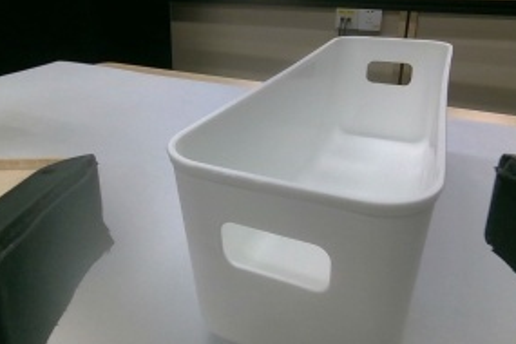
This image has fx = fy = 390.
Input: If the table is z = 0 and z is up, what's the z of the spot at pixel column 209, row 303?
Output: 30 mm
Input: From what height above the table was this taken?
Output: 169 mm
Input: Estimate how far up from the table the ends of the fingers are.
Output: 114 mm
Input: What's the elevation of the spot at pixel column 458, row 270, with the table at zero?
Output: 0 mm
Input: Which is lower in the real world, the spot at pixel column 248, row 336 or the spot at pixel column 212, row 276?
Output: the spot at pixel column 248, row 336
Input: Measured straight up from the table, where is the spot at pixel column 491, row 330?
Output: 0 mm
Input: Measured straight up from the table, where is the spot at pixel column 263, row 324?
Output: 30 mm
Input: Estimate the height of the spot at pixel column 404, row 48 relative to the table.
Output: 85 mm
